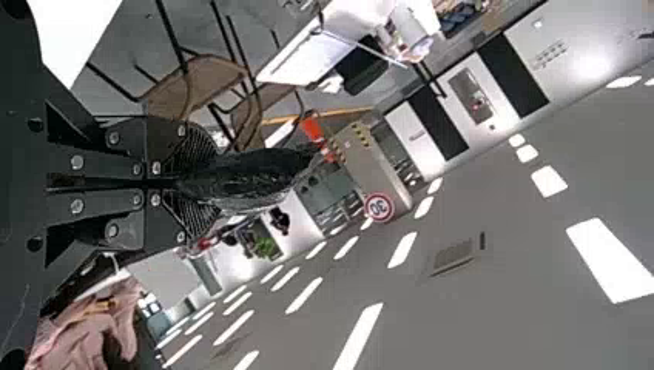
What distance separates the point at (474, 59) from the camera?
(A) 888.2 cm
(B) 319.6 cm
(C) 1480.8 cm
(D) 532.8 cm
A
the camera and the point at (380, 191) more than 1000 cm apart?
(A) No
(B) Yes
A
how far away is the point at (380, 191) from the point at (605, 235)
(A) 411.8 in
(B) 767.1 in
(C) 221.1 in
C
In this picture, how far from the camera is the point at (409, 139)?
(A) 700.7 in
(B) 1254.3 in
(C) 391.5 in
C
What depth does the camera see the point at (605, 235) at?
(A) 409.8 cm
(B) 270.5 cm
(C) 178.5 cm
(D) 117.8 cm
B
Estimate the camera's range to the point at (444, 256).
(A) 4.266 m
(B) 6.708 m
A
